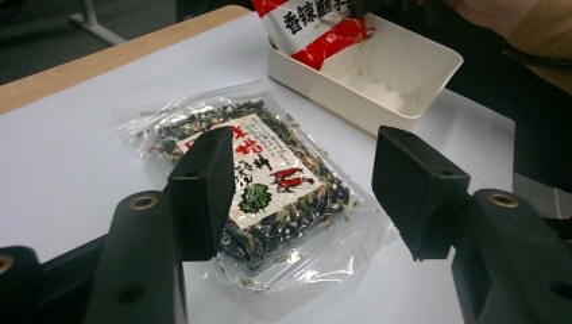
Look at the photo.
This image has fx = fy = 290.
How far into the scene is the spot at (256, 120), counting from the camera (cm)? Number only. 33.7
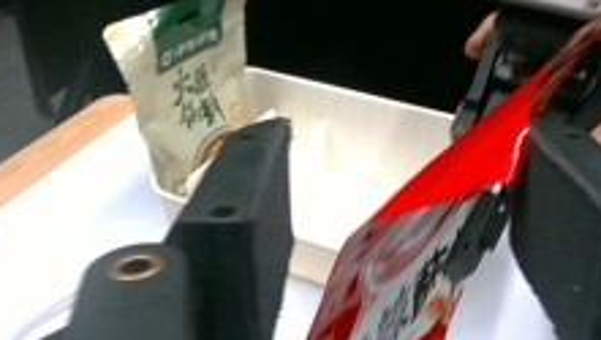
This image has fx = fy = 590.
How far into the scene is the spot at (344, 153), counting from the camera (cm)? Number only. 51.9
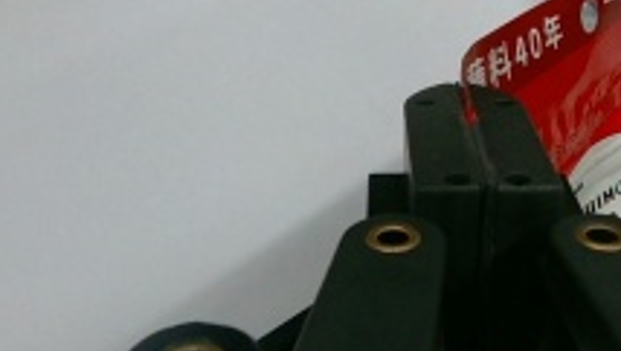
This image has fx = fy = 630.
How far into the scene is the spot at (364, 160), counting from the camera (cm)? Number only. 28.6
